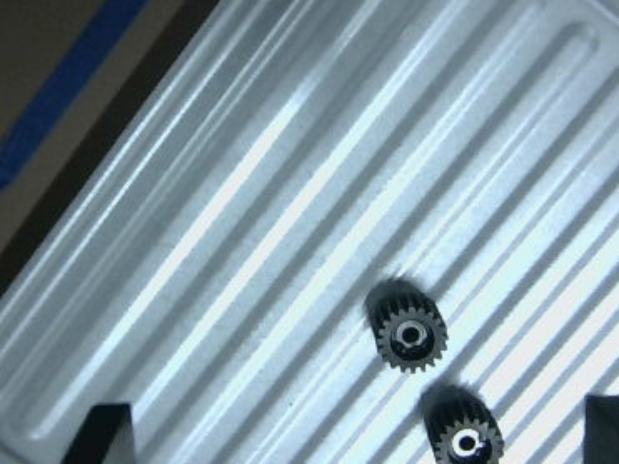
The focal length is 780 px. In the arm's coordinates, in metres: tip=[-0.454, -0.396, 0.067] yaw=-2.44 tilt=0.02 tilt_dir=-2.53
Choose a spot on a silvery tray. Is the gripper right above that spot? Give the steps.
Silvery tray: at (259, 159)
Going straight down, the gripper lands at: (331, 300)
Gap right in the picture ≈ -0.021 m
Gap up in the picture ≈ 0.045 m
Picture right, in the arm's axes = (cos(yaw), sin(yaw)) = (cos(-2.44), sin(-2.44)) = (-0.764, -0.645)
Picture up, in the arm's axes = (-sin(yaw), cos(yaw)) = (0.645, -0.764)
Move = gap right × picture right + gap up × picture up = -0.021 × (-0.764, -0.645) + 0.045 × (0.645, -0.764) = (0.045, -0.021) m
Target = tip + move = (-0.454, -0.396) + (0.045, -0.021) = (-0.409, -0.417) m
Length of the move = √(0.045² + (-0.021)²) = 0.050 m
Lined up (within 0.02 m)? 0.050 ≥ 0.02, so no
